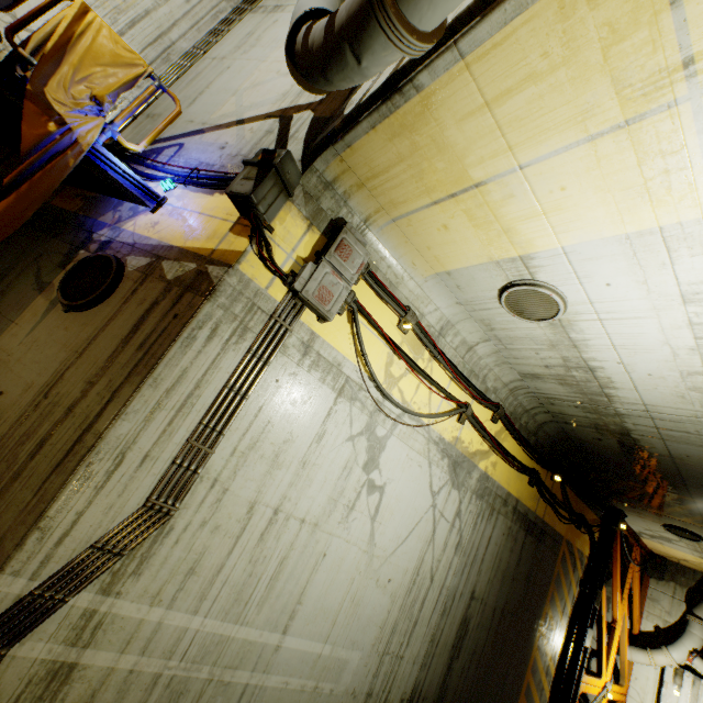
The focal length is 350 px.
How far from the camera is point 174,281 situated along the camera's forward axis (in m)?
3.98

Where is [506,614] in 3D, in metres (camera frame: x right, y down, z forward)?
(3.22, 5.46, 7.29)

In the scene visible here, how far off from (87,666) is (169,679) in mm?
833

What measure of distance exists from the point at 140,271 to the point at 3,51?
180 inches

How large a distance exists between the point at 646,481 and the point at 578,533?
2337 millimetres

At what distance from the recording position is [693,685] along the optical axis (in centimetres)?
1083

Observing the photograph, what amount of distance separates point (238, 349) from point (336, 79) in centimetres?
272

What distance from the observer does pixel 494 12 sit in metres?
2.46

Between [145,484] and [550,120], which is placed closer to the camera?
[550,120]

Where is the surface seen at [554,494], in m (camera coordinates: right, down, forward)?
(4.81, 3.40, 8.34)

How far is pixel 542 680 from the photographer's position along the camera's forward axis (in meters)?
8.24

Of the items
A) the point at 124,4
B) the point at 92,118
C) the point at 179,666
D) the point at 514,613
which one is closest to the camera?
the point at 179,666

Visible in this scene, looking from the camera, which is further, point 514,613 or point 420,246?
point 514,613

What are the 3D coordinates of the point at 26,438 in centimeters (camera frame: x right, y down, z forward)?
(-315, 85, 341)

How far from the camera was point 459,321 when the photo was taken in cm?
590

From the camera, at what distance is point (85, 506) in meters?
3.15

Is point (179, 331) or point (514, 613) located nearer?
point (179, 331)

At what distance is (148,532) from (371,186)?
4.52m

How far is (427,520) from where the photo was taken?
5.82m

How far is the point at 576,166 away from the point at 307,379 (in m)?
3.48

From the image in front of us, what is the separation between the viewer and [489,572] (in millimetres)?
6895

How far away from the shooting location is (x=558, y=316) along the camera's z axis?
182 inches

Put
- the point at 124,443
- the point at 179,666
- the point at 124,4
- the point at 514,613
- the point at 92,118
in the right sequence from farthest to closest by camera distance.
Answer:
the point at 514,613 → the point at 124,4 → the point at 92,118 → the point at 179,666 → the point at 124,443
